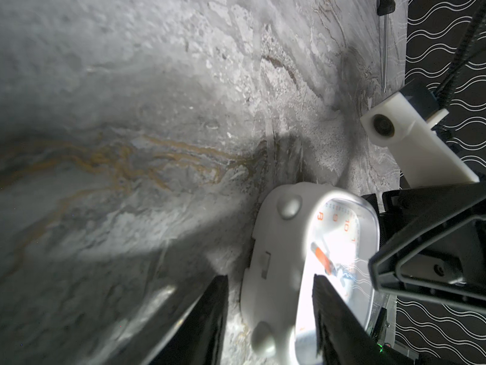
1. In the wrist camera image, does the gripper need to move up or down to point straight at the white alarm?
Up
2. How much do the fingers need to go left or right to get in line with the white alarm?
0.4in to the right
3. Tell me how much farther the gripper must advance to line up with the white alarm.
Approx. 0.4in
